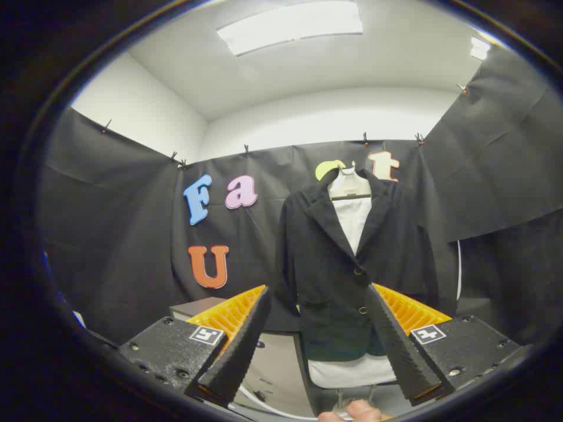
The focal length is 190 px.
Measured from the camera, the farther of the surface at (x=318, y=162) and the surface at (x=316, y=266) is the surface at (x=318, y=162).
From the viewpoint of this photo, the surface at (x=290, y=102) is 165.0 centimeters away.
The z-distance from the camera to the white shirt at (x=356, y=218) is 49.3 centimeters.
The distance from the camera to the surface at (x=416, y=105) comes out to 116.9 centimeters.
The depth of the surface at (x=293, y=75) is 140.6 centimeters.
